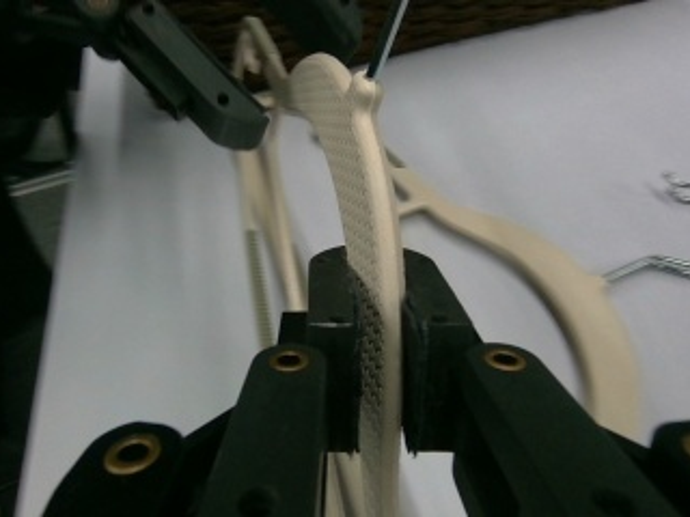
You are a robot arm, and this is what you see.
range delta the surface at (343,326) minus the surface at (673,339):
-11.7 centimetres
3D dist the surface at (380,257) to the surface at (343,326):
1.6 centimetres
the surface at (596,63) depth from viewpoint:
30.1 centimetres
